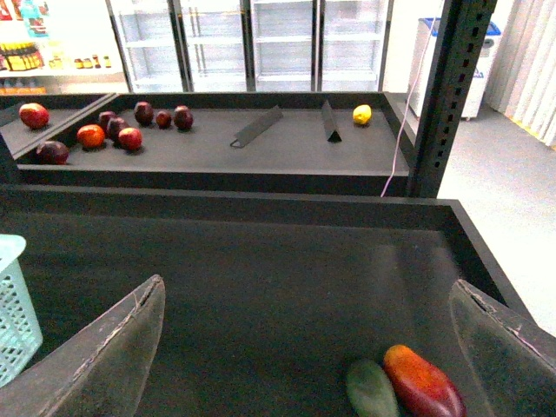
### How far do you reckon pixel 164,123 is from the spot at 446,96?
around 105.5 centimetres

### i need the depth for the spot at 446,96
around 64.9 centimetres

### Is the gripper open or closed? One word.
open

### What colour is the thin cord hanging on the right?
pale pink

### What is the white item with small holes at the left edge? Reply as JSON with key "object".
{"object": "basket"}

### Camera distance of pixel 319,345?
around 54.4 centimetres

